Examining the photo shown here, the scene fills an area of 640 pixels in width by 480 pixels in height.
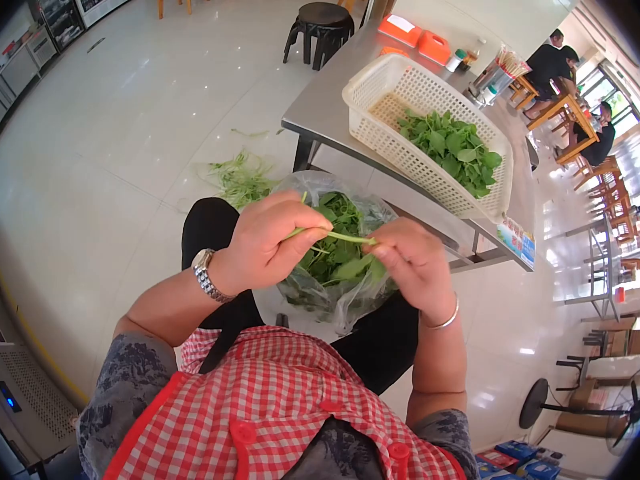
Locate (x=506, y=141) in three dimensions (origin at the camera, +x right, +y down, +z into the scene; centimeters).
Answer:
(46.6, -24.7, 44.5)

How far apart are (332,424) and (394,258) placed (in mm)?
187

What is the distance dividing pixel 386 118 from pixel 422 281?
435 mm

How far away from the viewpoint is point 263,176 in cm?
101.7

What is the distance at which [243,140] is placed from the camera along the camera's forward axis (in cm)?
106.6

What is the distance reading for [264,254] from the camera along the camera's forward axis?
0.204 m

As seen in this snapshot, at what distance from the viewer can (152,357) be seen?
194 millimetres

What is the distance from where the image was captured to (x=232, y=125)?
1.093 m

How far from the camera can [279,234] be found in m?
0.195

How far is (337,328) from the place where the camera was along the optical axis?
19.67 inches

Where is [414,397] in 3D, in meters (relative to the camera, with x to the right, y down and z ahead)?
(0.163, 0.263, 0.331)

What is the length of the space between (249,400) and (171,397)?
7.5 cm

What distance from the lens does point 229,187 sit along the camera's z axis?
3.092ft

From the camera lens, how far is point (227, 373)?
0.224 metres

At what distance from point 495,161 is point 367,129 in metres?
0.320

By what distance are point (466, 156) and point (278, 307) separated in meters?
0.771

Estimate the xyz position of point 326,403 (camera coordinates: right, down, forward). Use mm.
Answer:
(8, 182, 233)

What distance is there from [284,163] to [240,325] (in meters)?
0.831
